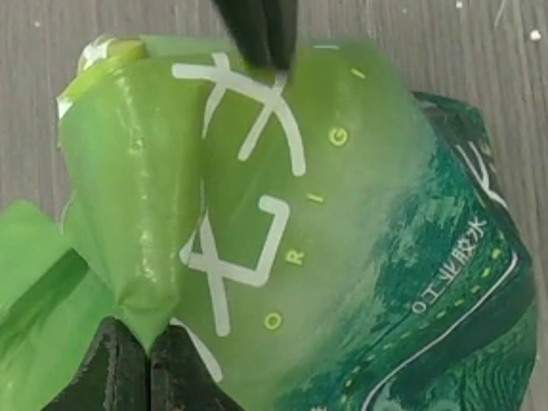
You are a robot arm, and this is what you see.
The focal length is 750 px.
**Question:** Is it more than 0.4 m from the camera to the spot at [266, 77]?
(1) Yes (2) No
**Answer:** (2) No

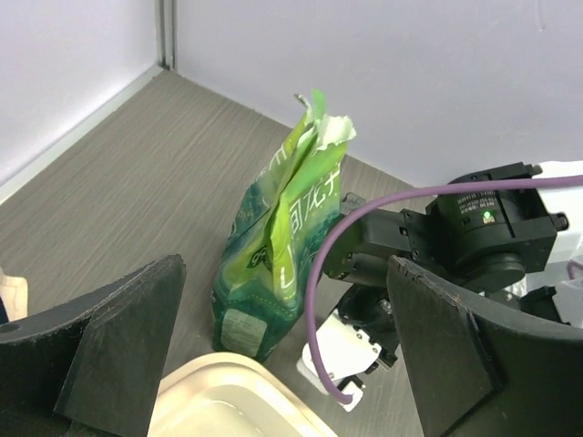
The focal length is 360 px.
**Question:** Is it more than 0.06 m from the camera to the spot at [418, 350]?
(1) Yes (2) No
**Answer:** (1) Yes

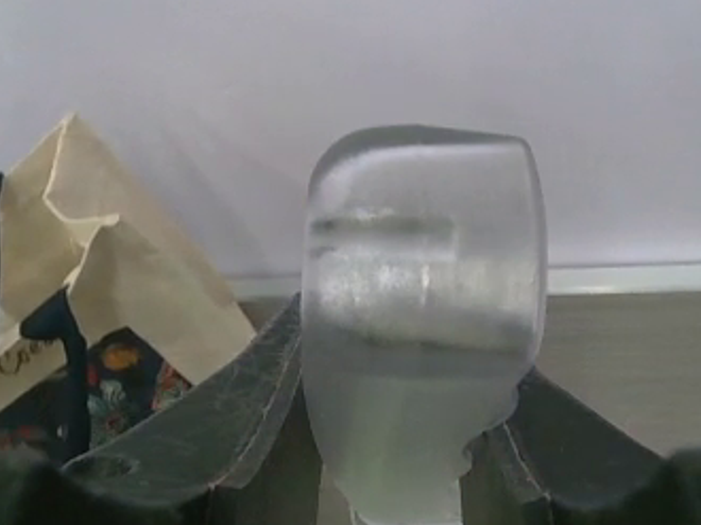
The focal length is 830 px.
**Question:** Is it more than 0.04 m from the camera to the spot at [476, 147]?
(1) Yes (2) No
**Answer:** (1) Yes

